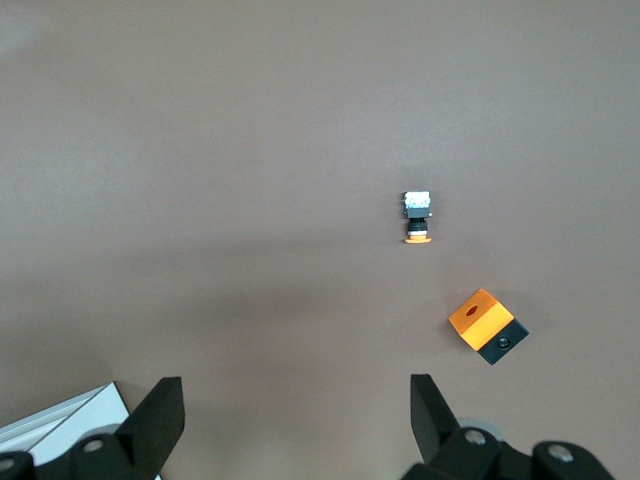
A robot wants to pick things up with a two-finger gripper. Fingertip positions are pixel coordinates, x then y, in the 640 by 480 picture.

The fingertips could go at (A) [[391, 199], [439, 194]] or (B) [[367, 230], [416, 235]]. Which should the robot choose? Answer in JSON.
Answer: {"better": "A", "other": "finger_hits_object"}

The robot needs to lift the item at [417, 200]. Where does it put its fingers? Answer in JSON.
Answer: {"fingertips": [[397, 217], [433, 215]]}

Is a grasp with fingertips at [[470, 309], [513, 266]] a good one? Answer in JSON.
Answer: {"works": false, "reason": "finger_hits_object"}

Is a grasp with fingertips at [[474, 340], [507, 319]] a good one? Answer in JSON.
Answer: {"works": false, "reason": "too_narrow"}

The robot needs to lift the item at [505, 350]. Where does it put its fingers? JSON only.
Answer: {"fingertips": [[464, 344], [516, 314]]}

